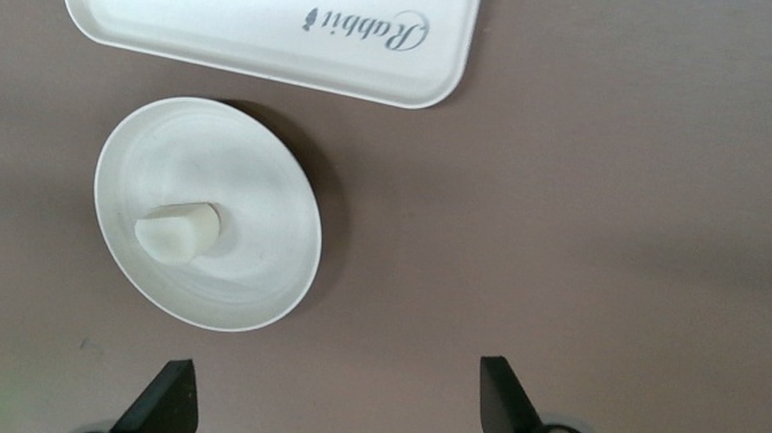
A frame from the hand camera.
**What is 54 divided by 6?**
9

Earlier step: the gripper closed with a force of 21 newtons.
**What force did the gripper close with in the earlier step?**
21 newtons

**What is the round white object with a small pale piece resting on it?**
A plate or shallow dish

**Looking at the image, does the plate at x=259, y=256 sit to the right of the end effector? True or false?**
False.

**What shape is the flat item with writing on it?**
It looks like a rectangle with rounded corners.

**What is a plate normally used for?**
Holding or serving food

